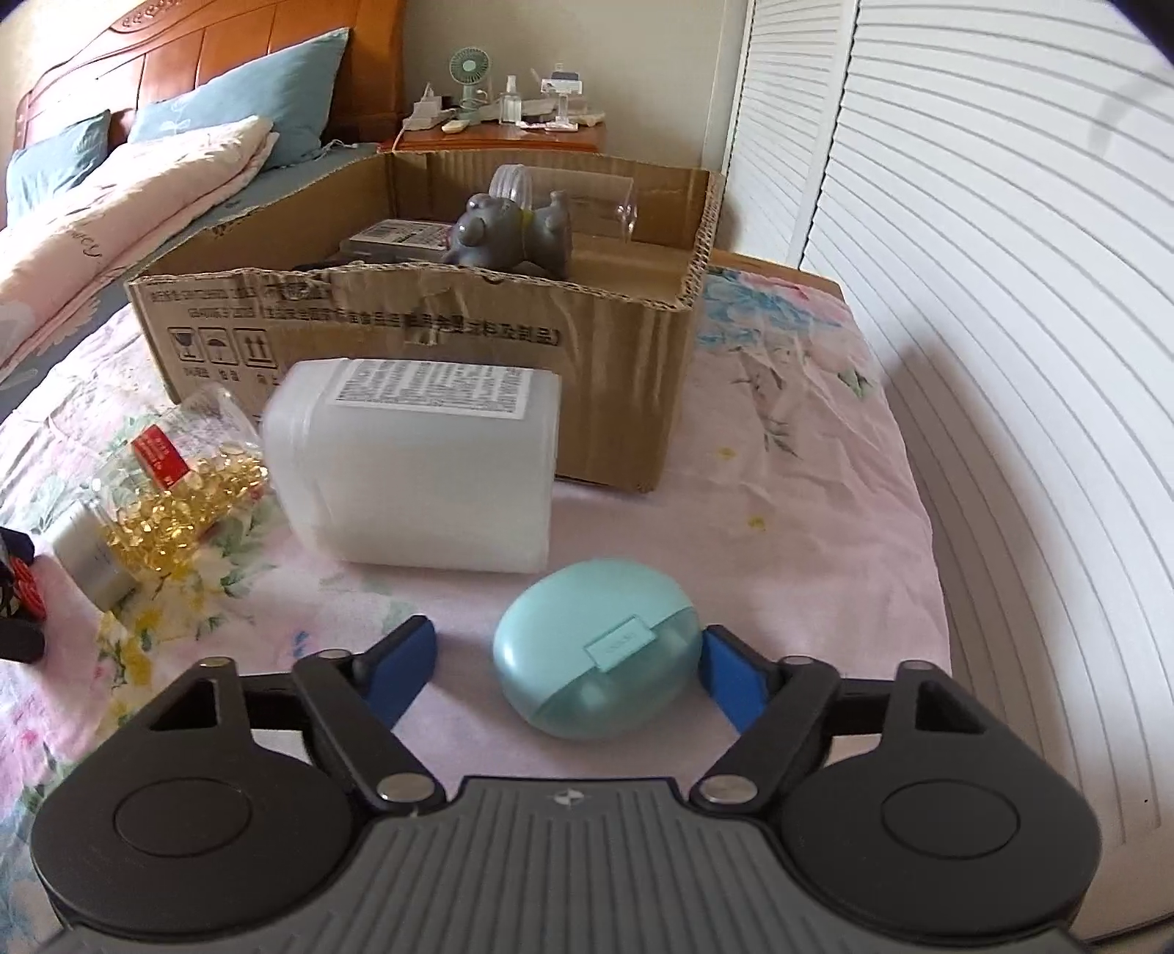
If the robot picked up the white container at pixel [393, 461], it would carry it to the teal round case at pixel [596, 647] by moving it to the right in the frame.
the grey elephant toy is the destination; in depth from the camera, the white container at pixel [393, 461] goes farther
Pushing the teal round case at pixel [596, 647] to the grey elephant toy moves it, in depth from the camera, farther
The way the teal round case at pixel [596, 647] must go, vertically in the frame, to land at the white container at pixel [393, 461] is up.
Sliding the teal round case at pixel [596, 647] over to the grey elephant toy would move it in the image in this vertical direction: up.
